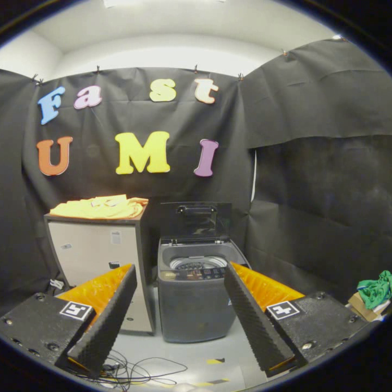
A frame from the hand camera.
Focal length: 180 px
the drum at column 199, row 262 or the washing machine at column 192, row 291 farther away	the drum
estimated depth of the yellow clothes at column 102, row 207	63.3 centimeters
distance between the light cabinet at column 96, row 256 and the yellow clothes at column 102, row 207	22.1 centimeters
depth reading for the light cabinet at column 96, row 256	56.4 centimeters
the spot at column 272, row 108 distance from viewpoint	91.5 centimeters
